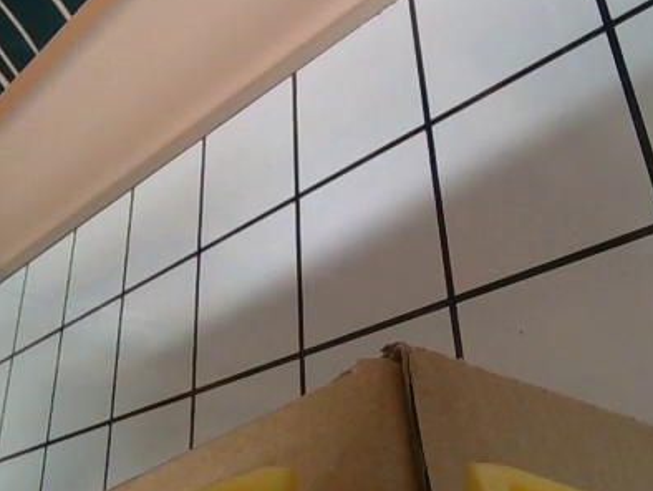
Q: distance between the surface at (128, 458) and the surface at (304, 37) (centimeters)?
Approx. 31.4 cm
Estimate the true distance between the surface at (19, 234) and the surface at (212, 223). Answer in centimeters.
Approx. 35.3 cm
How far from the surface at (365, 267) is the surface at (149, 264) (centimeters)?
Approx. 22.6 cm
